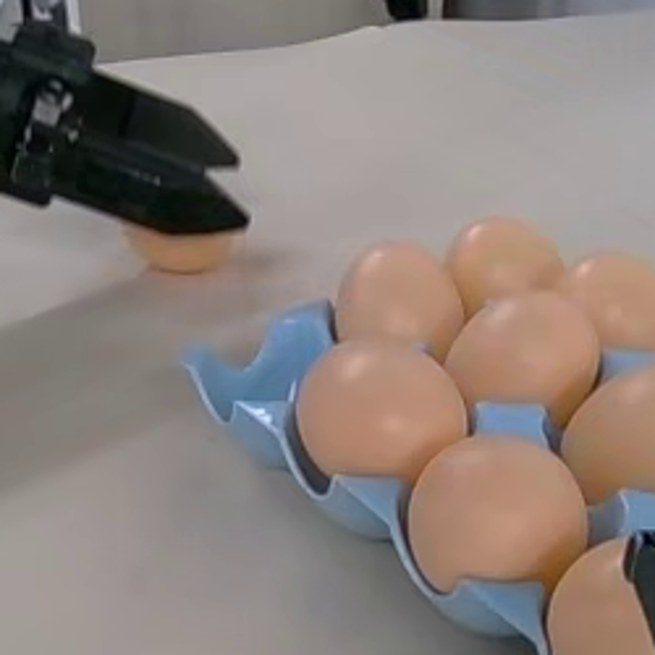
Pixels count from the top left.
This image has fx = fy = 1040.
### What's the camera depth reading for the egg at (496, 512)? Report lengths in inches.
around 9 inches

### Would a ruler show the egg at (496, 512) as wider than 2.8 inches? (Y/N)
N

